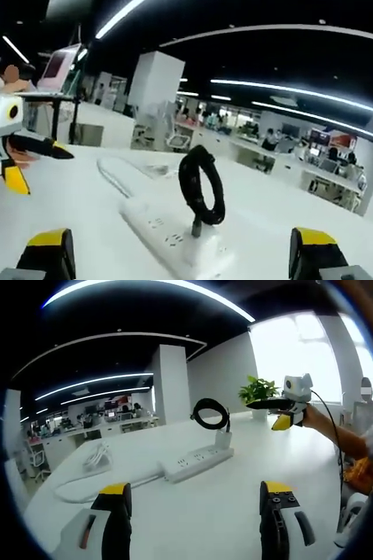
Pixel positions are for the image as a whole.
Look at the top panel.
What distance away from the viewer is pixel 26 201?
232 millimetres

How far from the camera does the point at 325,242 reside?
0.072 meters

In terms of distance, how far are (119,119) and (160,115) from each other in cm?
224.4

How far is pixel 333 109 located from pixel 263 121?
7.059ft

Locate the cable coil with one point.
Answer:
(200, 187)

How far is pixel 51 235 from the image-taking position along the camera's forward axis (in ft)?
0.256

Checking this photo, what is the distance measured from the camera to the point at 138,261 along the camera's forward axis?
20.9 centimetres

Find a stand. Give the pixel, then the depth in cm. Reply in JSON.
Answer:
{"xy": [55, 119], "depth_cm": 84.2}

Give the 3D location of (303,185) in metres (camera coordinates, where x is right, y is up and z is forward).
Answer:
(1.608, -0.599, 2.157)

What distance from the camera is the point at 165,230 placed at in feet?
0.850

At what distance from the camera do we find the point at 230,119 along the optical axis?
4915mm

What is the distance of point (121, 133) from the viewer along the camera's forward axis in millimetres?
2259

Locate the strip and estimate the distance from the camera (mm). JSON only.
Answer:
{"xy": [162, 236], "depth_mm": 244}

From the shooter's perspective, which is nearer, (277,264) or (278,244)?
(277,264)

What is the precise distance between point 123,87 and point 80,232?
220.81 inches

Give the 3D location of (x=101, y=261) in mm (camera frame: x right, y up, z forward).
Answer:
(-110, -156, 186)

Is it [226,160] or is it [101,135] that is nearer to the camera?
[226,160]

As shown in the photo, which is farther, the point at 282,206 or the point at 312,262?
the point at 282,206

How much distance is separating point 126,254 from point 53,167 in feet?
1.096

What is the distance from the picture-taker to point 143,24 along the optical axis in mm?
3647
